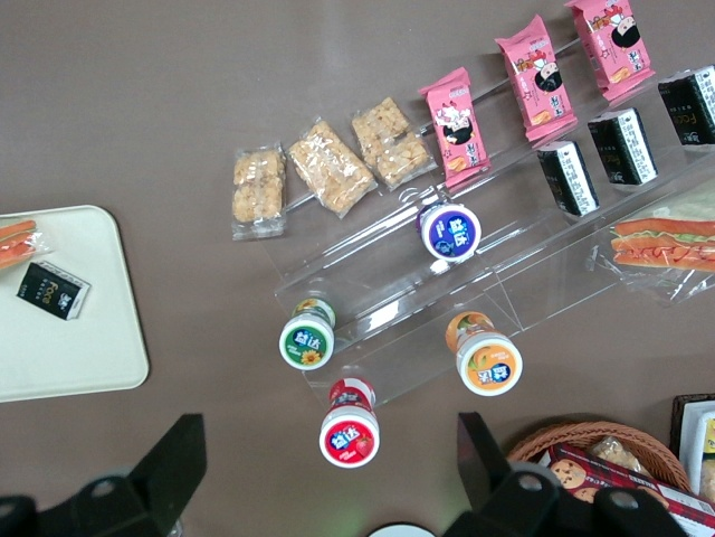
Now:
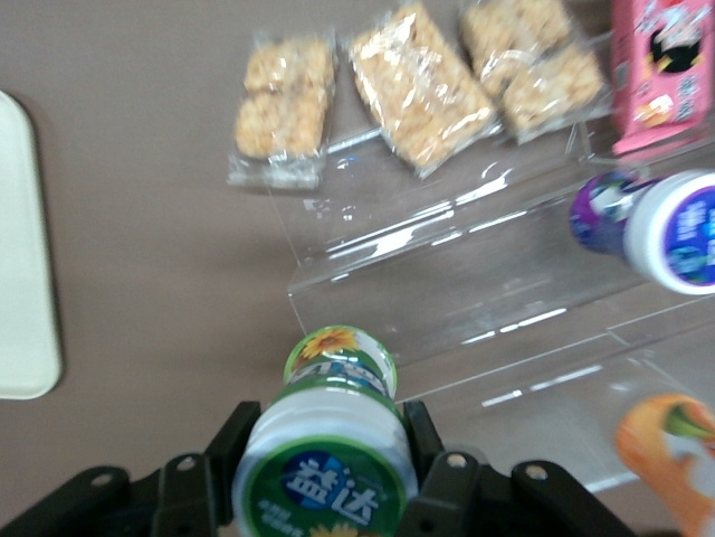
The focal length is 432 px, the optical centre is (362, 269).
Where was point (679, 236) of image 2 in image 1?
[439, 236]
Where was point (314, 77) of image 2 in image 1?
[271, 173]
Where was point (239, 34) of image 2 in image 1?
[226, 151]
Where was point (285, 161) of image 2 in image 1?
[262, 222]
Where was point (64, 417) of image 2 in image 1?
[154, 398]
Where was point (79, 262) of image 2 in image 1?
[152, 298]
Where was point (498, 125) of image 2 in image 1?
[377, 184]
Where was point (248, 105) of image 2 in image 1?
[238, 194]
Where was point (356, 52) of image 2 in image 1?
[294, 153]
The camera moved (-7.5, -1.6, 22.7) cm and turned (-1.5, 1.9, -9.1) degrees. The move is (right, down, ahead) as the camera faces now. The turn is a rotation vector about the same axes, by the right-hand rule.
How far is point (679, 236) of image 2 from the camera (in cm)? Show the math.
Same point in image 1: (439, 236)
Lens distortion: small
Without the rotation = (439, 236) rotated by (1.5, -1.9, 9.1) degrees = (430, 236)
Parallax in x = 430 − 679 = -249 px
Pixels from centre = 430 − 362 = 68 px
Depth = (focal length × move right − pixels from centre × move ahead) ÷ parallax = (432 × (-7.5) − 68 × 22.7) ÷ (-249) = (-3240 − 1543.6) ÷ (-249) = -4783.6 ÷ (-249) = 19.2 cm
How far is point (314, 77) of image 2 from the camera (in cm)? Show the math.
Same point in image 1: (271, 173)
Lens distortion: small
Without the rotation = (271, 173) rotated by (1.5, -1.9, 9.1) degrees = (273, 146)
Parallax in y = 146 − 77 = 69 px
Pixels from centre = 146 − 269 = -123 px
Depth = (focal length × move down − pixels from centre × move ahead) ÷ parallax = (432 × (-1.6) − (-123) × 22.7) ÷ 69 = (-691.2 − (-2792.1)) ÷ 69 = 2100.9 ÷ 69 = 30.4 cm
